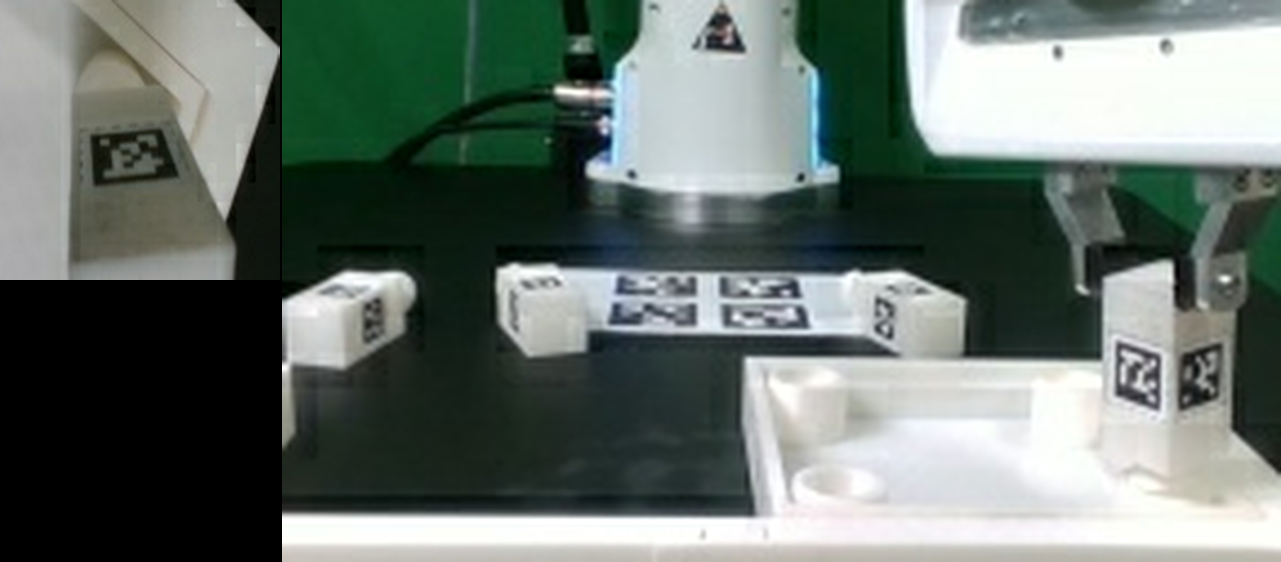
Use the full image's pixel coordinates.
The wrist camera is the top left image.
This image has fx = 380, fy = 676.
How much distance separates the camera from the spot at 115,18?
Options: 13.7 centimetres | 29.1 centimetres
13.7 centimetres
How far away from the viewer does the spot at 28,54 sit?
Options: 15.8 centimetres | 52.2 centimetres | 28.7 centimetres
15.8 centimetres
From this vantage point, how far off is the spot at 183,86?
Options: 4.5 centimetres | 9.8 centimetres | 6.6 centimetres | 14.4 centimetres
14.4 centimetres
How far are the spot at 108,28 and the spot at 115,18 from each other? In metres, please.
0.003 metres
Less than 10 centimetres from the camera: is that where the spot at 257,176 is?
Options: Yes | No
No
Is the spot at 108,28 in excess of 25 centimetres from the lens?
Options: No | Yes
No
